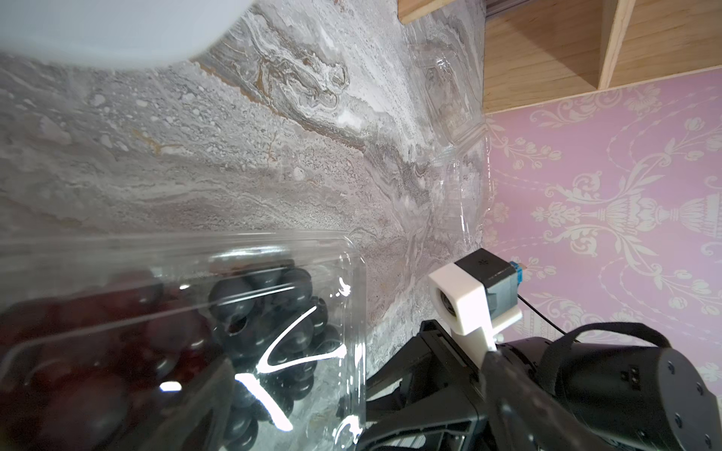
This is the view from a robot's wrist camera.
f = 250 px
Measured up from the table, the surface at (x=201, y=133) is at zero inches.
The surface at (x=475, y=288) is five inches above the table.
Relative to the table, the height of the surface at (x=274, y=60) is zero inches.
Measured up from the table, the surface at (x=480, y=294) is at five inches.
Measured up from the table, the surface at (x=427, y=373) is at three inches.
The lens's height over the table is seven inches.
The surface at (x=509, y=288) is six inches above the table.
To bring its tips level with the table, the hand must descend four inches.
